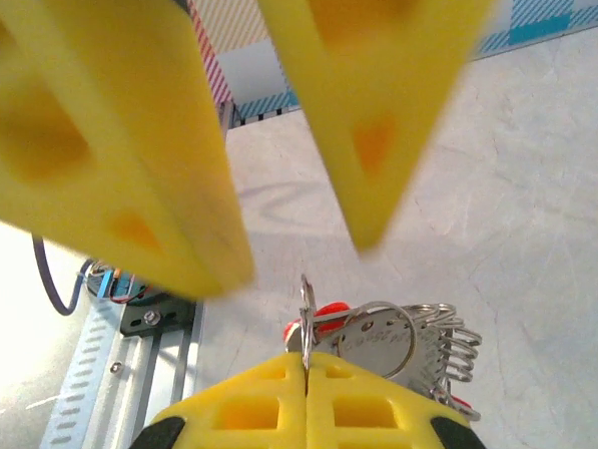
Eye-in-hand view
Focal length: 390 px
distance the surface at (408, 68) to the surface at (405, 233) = 13 in
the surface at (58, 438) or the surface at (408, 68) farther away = The surface at (58, 438)
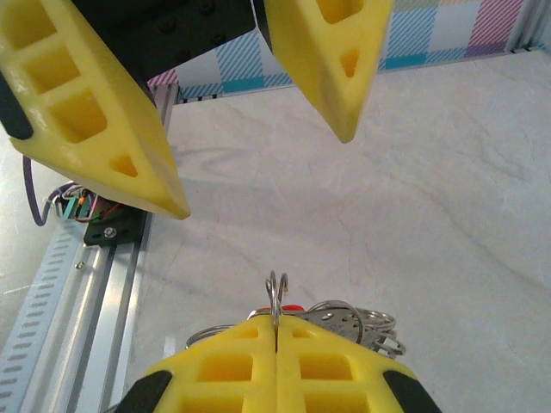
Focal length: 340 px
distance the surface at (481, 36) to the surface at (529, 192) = 19 in
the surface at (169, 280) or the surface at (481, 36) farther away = The surface at (481, 36)
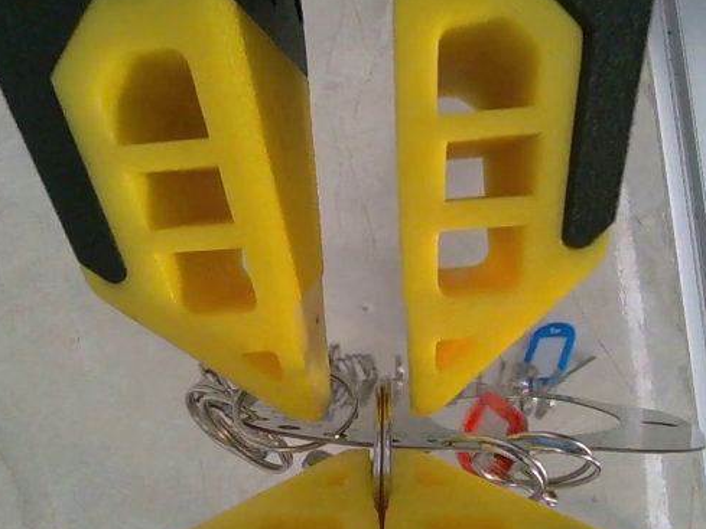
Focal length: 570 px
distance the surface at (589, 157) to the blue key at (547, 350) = 10 in
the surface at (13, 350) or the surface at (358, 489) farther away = The surface at (13, 350)
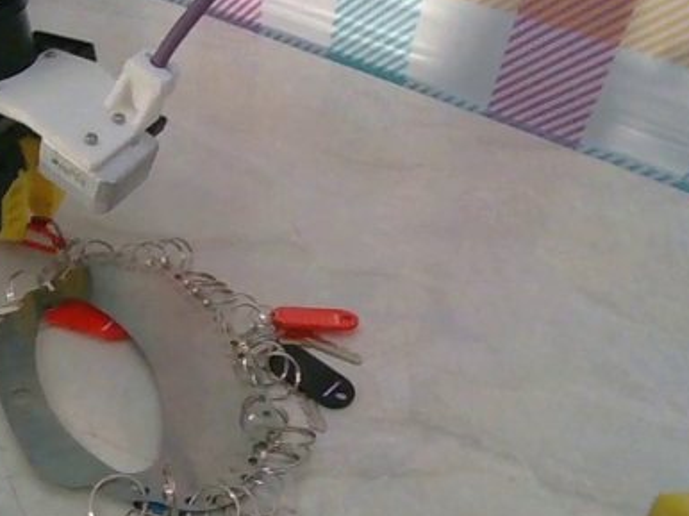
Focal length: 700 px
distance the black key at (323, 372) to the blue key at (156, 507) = 4 in
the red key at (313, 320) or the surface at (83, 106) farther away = The red key at (313, 320)
